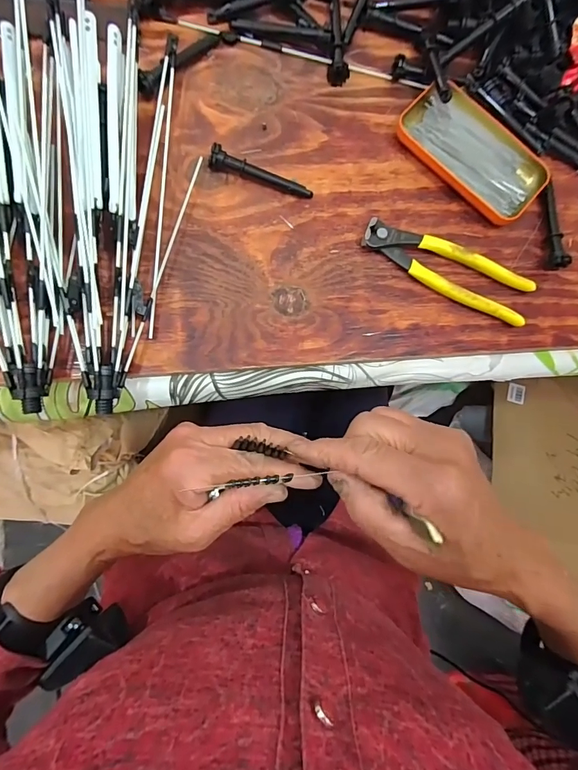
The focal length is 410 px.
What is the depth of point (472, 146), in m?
0.383
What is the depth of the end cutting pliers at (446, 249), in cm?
37.8
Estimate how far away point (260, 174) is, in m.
0.359
